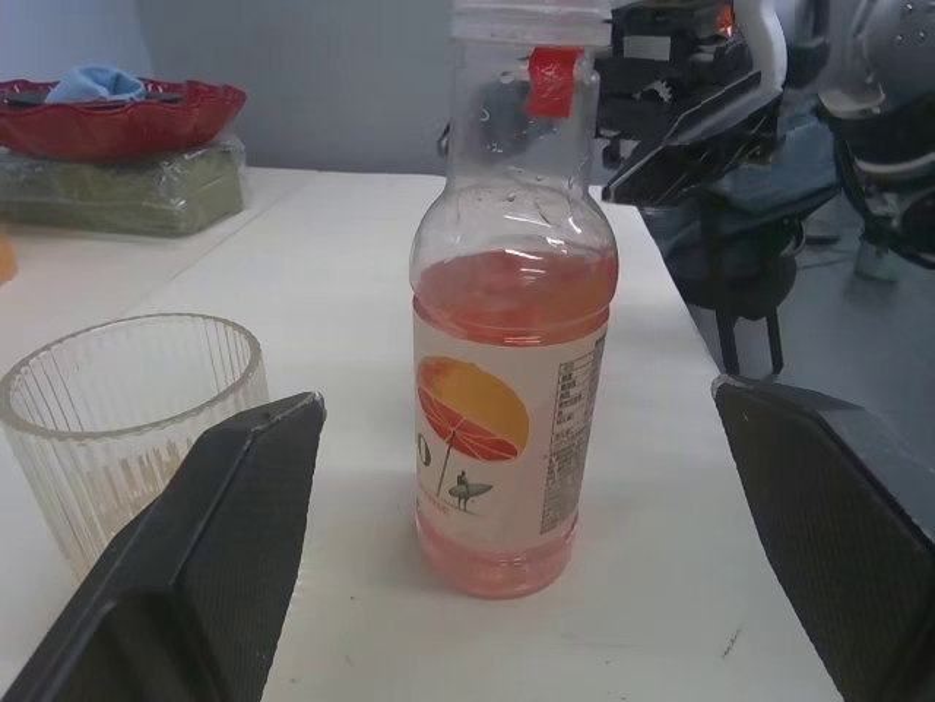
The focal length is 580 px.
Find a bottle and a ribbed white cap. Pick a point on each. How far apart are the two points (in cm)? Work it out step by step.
Bottle: at (514, 249), depth ≈ 15.5 cm
Ribbed white cap: at (544, 22), depth ≈ 13.4 cm
Difference across the image ≈ 5.0 cm
Depth difference = 15.5 - 13.4 = 2.1 cm
Distance = √(difference across the image² + depth difference²) = √(5.0² + 2.1²) = 5.4 cm
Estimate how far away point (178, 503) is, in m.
0.06
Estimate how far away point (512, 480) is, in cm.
17.7
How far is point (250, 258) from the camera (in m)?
0.49
